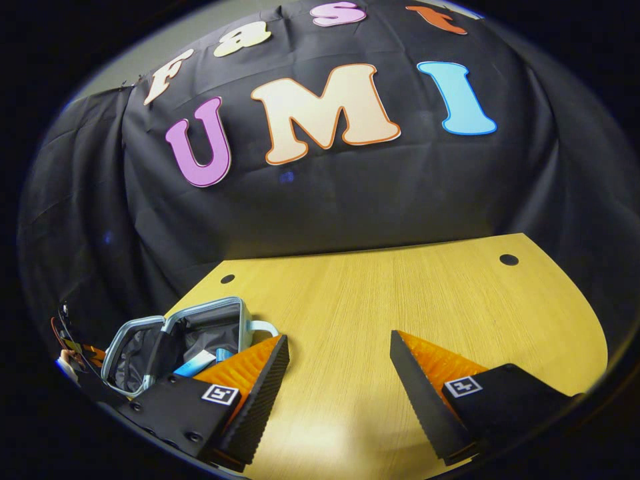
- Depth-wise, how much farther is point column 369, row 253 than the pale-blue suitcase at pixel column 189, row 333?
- ~200 mm
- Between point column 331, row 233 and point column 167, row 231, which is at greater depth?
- Point column 167, row 231
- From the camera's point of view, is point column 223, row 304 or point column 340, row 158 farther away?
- Point column 340, row 158
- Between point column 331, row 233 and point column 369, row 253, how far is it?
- ~133 mm
